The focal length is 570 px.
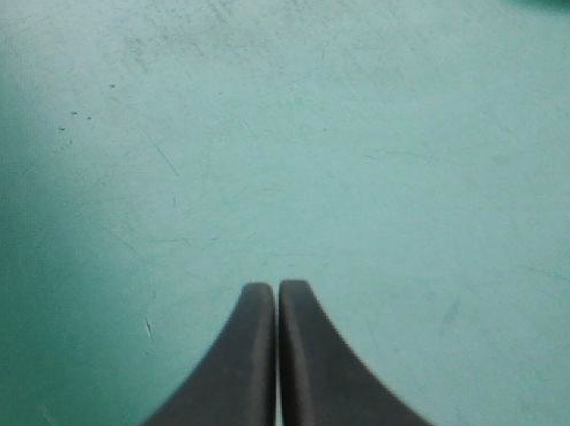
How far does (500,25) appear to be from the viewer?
37.6 cm

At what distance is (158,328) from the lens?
0.270 m

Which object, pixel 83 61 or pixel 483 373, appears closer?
pixel 483 373

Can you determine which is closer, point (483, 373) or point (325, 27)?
point (483, 373)

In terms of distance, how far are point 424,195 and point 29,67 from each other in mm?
253

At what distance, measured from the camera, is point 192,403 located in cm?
7.6

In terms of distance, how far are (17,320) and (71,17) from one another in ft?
0.691

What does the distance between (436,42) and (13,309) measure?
0.955 ft

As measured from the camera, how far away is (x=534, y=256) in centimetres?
29.0

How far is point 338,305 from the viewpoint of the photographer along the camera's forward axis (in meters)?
0.276

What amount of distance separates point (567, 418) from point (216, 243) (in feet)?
0.569

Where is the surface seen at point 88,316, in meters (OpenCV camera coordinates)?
(-0.092, 0.049, 0.272)

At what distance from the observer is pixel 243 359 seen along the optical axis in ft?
0.285

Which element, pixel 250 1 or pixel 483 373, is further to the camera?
pixel 250 1

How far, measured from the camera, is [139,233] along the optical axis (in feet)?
0.966

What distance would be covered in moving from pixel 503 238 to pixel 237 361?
0.240m

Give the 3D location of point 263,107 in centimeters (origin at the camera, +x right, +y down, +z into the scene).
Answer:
(-1.3, -6.3, 33.8)

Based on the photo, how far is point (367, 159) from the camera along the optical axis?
319 mm

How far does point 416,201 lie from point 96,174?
174mm

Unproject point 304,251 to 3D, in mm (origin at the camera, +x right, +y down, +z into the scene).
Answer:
(10, 19, 291)

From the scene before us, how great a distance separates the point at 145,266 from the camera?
0.936 ft
